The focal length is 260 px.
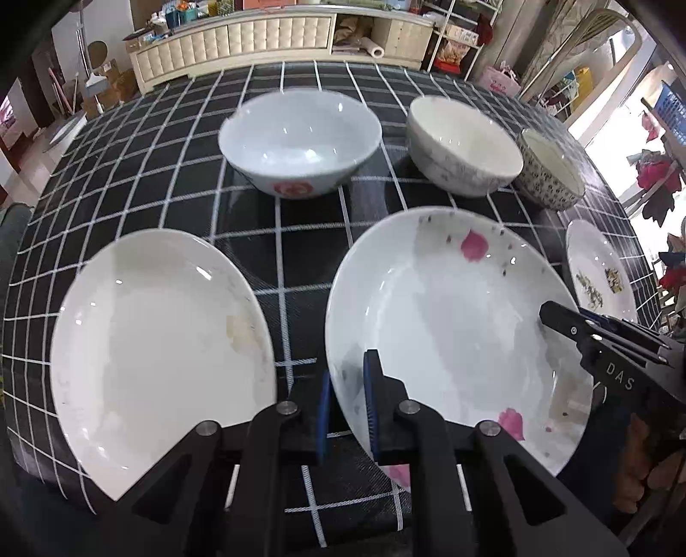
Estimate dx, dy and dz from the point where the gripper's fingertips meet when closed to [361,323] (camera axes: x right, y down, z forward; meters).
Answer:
(0.008, -0.016, 0.001)

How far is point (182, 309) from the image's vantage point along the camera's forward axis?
0.432 ft

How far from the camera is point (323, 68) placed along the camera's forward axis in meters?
0.286

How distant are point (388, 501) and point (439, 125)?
0.298m

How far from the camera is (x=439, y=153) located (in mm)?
159

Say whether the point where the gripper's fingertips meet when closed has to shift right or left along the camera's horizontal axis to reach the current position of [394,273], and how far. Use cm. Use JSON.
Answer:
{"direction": "right", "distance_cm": 2.8}

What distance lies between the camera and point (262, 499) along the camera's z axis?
0.134ft

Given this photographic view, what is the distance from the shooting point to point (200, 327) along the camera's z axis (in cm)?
13.1

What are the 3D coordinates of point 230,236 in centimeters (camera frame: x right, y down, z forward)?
(-8.0, -3.5, 16.7)

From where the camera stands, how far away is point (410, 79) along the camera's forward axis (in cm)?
30.5

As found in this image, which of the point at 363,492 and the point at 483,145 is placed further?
the point at 483,145

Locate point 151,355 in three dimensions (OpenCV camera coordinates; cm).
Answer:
(-11.7, 4.1, 12.2)

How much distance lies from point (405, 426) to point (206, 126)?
0.303 metres

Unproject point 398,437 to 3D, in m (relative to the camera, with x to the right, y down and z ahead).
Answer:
(0.015, 0.043, 0.066)

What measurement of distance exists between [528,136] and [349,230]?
250 mm

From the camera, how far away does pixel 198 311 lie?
0.133 meters

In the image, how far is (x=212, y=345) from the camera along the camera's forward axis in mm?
129

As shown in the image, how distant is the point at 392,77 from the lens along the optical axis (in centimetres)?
29.8

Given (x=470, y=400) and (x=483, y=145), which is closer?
(x=470, y=400)

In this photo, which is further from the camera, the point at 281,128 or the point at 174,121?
the point at 174,121

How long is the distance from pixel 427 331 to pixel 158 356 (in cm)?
16.1

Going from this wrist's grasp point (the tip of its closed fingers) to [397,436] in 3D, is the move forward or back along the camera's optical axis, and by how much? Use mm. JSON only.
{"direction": "back", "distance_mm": 64}

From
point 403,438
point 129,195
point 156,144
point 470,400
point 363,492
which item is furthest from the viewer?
point 156,144

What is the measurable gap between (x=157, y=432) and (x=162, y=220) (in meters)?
0.154

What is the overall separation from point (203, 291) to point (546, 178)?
11.73 inches

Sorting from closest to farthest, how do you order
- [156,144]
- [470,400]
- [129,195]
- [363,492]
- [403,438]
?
[403,438]
[363,492]
[470,400]
[129,195]
[156,144]

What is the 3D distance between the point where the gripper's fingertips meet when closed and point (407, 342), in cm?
3.6
